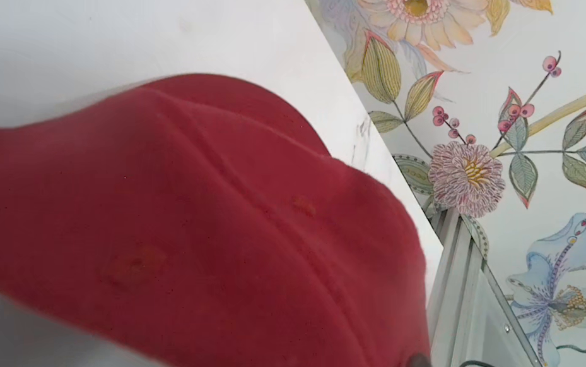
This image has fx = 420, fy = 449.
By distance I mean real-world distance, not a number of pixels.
Point (328, 96) lies at a distance from point (316, 103) of about 2 centimeters.
For point (316, 103) versus point (549, 184), closer to the camera is point (316, 103).
From the viewpoint, point (328, 96) is farther than point (200, 2) by approximately 7 centimeters.
In the comparison between point (445, 7) and point (433, 211), the closer to the camera is point (445, 7).
